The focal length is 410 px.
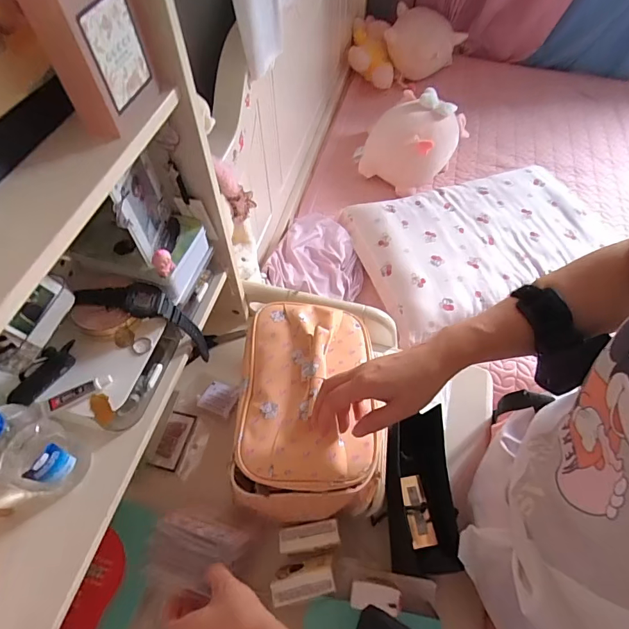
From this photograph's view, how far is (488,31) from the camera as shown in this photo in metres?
1.464

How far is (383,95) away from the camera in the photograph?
4.640 ft

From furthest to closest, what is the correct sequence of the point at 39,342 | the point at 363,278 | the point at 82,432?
the point at 363,278 → the point at 82,432 → the point at 39,342

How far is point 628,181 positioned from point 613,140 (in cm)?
20.1

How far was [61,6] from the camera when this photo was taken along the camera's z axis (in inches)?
10.13

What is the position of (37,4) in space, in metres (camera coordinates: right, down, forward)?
(-0.170, -0.191, 0.260)

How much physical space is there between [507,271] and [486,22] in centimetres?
106.1

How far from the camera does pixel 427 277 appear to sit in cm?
97.1

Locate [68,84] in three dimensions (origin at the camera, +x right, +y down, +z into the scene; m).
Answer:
(-0.176, -0.165, 0.303)

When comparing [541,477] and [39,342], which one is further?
[39,342]

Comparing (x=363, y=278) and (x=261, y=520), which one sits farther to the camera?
(x=363, y=278)

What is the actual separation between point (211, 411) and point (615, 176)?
139.4 cm

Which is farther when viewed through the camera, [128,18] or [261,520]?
[261,520]

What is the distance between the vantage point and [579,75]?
1.510m

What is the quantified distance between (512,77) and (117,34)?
164.2cm

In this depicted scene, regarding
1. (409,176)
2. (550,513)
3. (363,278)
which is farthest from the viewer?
(409,176)

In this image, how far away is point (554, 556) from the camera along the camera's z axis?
0.265 meters

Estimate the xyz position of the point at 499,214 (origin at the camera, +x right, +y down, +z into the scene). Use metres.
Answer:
(0.502, -0.270, 1.093)

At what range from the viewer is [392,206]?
3.552 feet

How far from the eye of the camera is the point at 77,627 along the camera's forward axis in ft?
1.552

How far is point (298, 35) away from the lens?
100.4 centimetres

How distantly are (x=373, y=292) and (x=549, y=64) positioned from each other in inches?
50.53

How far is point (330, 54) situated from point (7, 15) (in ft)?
3.828
